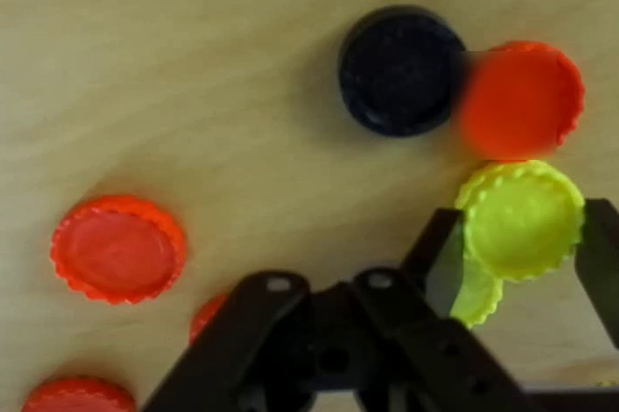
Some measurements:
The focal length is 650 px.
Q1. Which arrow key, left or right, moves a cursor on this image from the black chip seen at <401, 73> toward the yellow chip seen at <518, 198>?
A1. Right

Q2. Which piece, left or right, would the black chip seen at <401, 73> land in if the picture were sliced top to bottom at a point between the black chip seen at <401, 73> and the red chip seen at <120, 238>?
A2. Right

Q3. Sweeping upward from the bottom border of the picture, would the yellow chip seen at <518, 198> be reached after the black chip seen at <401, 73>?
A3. No

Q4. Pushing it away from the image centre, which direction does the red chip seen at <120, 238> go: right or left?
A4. Left

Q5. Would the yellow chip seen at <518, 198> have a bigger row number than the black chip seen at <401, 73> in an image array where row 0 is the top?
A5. Yes

